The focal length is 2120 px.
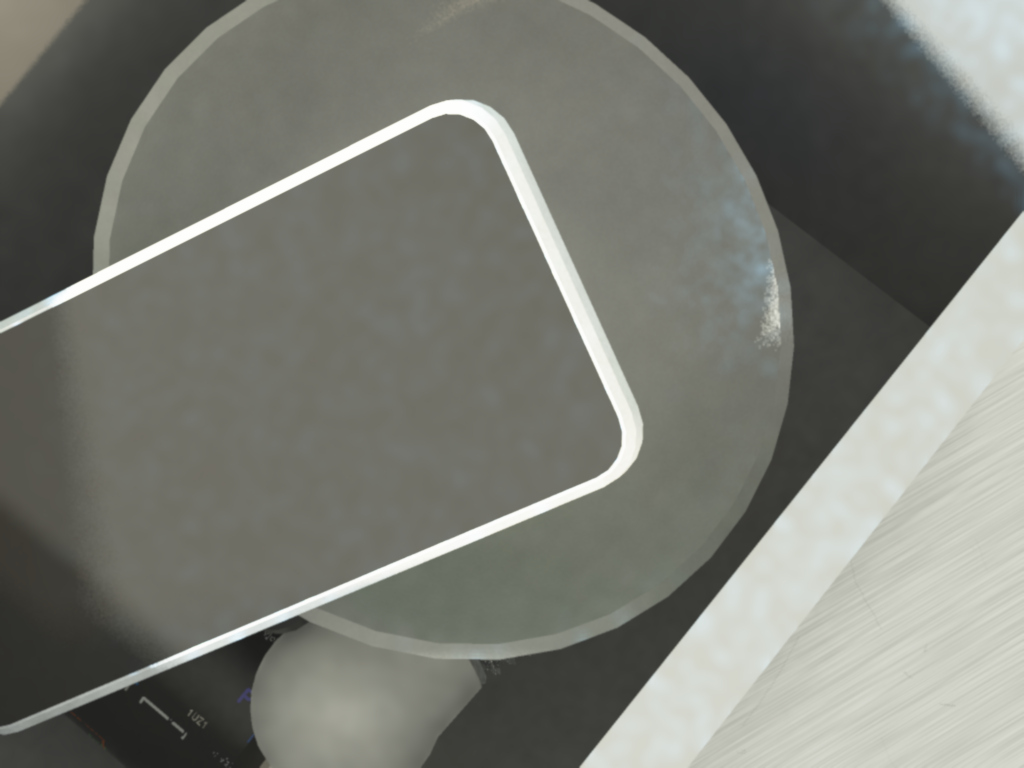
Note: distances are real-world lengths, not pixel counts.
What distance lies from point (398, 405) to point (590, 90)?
119mm

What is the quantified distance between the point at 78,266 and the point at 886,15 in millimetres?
204

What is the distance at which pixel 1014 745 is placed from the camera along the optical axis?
56.6 centimetres

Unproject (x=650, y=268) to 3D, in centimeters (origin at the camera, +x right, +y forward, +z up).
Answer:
(3.1, 47.0, 2.6)

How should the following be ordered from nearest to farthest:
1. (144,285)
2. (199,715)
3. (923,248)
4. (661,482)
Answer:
(144,285) < (661,482) < (199,715) < (923,248)

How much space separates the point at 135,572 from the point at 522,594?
8.3cm

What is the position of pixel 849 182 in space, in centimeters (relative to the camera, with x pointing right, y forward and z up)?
(8.7, 54.8, 5.2)

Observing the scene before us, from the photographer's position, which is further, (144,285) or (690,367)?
(690,367)

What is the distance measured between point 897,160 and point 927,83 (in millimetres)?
46

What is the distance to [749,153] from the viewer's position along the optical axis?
57.8 cm

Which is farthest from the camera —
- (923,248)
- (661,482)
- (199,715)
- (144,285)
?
(923,248)

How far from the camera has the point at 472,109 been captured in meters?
0.362

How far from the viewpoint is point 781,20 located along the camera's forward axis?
49.8 cm

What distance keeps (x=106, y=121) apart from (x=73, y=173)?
0.048ft

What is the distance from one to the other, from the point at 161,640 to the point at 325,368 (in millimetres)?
63

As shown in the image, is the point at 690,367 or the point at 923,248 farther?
the point at 923,248

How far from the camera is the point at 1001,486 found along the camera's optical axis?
1.914 ft

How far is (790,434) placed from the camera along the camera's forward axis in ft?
1.913

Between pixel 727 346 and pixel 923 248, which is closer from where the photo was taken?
pixel 727 346

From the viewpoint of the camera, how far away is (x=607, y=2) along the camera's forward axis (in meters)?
0.561

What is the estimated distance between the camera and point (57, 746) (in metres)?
0.560

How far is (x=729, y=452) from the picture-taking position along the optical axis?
0.447m

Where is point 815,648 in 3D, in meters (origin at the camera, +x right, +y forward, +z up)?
(0.082, 0.572, -0.071)
